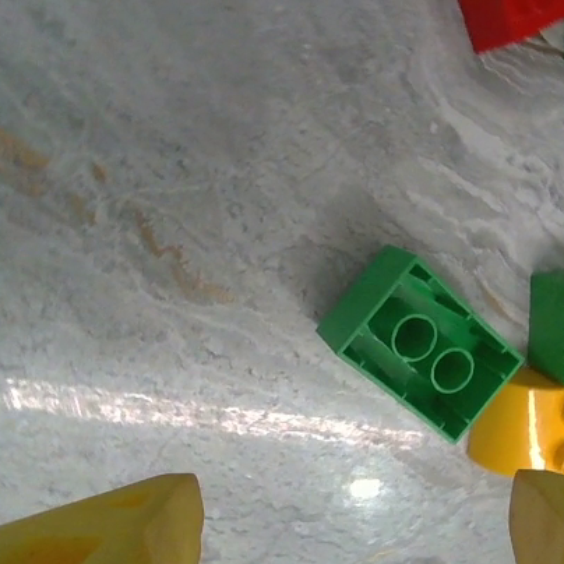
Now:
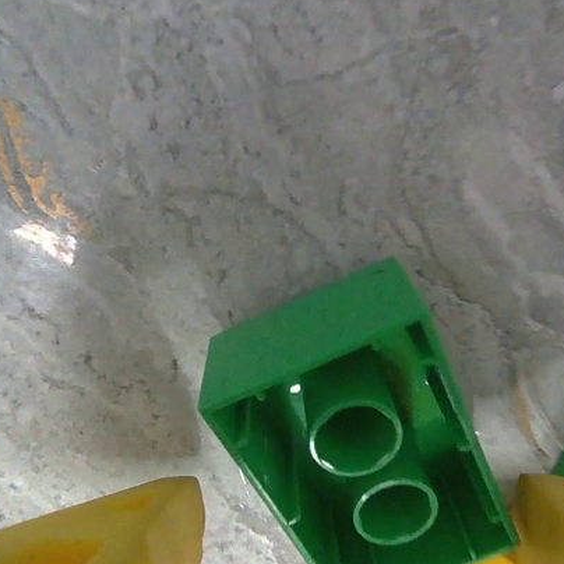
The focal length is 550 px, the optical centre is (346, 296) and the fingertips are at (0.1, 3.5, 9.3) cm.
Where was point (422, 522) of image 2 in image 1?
[468, 370]
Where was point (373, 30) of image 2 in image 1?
[332, 138]
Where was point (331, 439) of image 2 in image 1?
[402, 343]
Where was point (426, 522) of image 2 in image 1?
[470, 369]
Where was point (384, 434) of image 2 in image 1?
[426, 329]
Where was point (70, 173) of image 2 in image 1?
[212, 270]
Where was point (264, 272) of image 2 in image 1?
[325, 281]
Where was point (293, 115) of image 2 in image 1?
[311, 194]
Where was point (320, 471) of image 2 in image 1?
[404, 364]
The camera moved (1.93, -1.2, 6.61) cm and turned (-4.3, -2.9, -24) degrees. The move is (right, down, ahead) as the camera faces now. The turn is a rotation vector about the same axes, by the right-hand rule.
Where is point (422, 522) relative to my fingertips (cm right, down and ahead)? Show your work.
Same point in image 1: (468, 370)
Lens distortion: small
Without the rotation = (468, 370) rotated by (4.3, 2.9, 24) degrees = (463, 379)
Shift in y = 379 − 522 = -143 px
Pixels from centre = 379 − 296 = 83 px
Depth = (focal length × move down − pixels from centre × move ahead) ÷ shift = (550 × (-1.2) − 83 × 6.61) ÷ (-143) = (-660 − 548.63) ÷ (-143) = -1208.63 ÷ (-143) = 8.5 cm
Right of the camera = (x − centre x) × depth ÷ focal length = (422 − 346) × 8.5 ÷ 550 = 1.2 cm
Down from the camera = (y − centre y) × depth ÷ focal length = (522 − 296) × 8.5 ÷ 550 = 3.5 cm
Offset = (right, down, depth) − fingertips = (1.2, 3.5, 8.5) − (0.1, 3.5, 9.3) = (1.1, 0.0, -0.8) cm
Would closing now pinch that exact spot? yes
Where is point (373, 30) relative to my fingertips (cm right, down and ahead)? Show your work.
Same point in image 1: (332, 138)
Lens distortion: small
Without the rotation = (332, 138) rotated by (4.3, 2.9, 24) degrees = (435, 107)
Shift in y = 107 − 30 = 77 px
Pixels from centre = 107 − 296 = -189 px
Depth = (focal length × move down − pixels from centre × move ahead) ÷ shift = (550 × (-1.2) − (-189) × 6.61) ÷ 77 = (-660 − (-1249.29)) ÷ 77 = 589.29 ÷ 77 = 7.7 cm
Right of the camera = (x − centre x) × depth ÷ focal length = (373 − 346) × 7.7 ÷ 550 = 0.4 cm
Down from the camera = (y − centre y) × depth ÷ focal length = (30 − 296) × 7.7 ÷ 550 = -3.7 cm
Offset = (right, down, depth) − fingertips = (0.4, -3.7, 7.7) − (0.1, 3.5, 9.3) = (0.3, -7.2, -1.6) cm
Would closing now pinch that exact spot? no
